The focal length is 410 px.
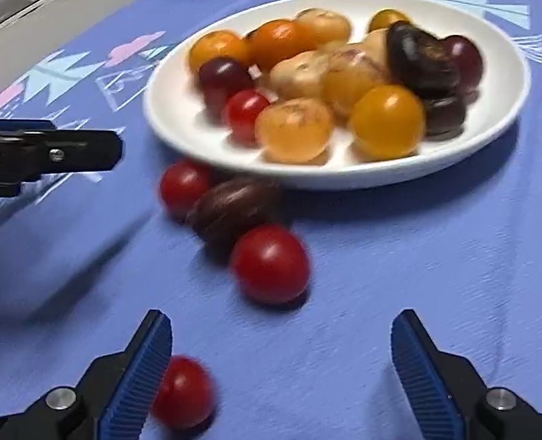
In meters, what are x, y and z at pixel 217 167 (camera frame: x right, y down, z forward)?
(-0.026, -0.025, 0.197)

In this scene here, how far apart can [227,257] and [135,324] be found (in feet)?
0.178

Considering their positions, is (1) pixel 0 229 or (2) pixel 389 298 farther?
(1) pixel 0 229

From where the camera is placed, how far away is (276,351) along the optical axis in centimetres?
15.8

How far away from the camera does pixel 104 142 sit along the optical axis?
0.171 m

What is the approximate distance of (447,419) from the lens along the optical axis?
2.86 inches

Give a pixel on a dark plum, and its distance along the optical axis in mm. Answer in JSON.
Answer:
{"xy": [235, 208], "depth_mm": 169}

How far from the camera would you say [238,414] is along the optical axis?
14.2 cm

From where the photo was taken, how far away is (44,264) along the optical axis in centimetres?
21.4

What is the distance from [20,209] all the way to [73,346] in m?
0.136

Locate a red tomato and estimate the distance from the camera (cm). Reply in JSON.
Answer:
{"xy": [185, 184], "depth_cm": 20.1}

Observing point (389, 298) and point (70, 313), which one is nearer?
point (389, 298)

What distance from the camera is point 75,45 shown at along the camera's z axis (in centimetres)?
47.9

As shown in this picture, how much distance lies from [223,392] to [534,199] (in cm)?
17.9

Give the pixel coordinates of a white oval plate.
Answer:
(501, 110)

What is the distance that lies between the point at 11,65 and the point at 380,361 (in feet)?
4.671

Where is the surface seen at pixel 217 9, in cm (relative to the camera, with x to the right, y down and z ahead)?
(-7.1, -27.7, 48.8)

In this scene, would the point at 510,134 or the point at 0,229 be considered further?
the point at 0,229

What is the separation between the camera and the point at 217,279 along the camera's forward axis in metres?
0.188

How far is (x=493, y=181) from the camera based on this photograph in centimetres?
19.9
